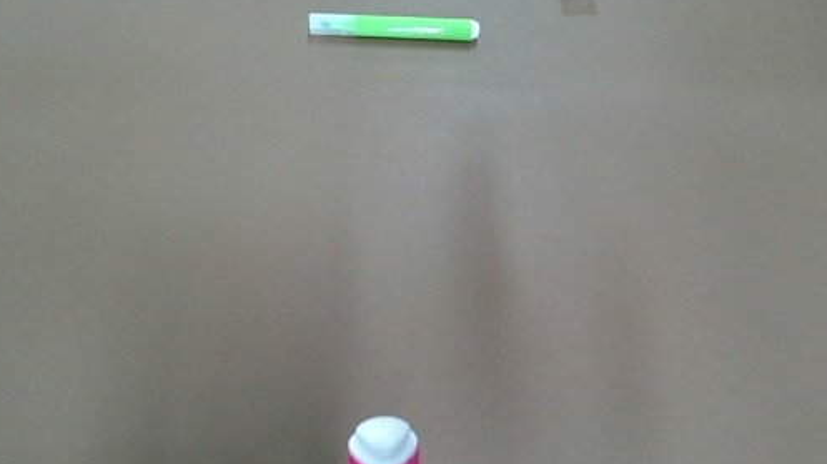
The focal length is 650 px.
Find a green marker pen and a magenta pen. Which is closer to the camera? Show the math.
Green marker pen: pixel (411, 27), depth ≈ 50.9 cm
Magenta pen: pixel (385, 454), depth ≈ 13.2 cm
Compare the depths: 13.2 < 50.9
Answer: magenta pen
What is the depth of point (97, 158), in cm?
44.5
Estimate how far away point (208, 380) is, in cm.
38.8
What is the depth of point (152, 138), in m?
0.456
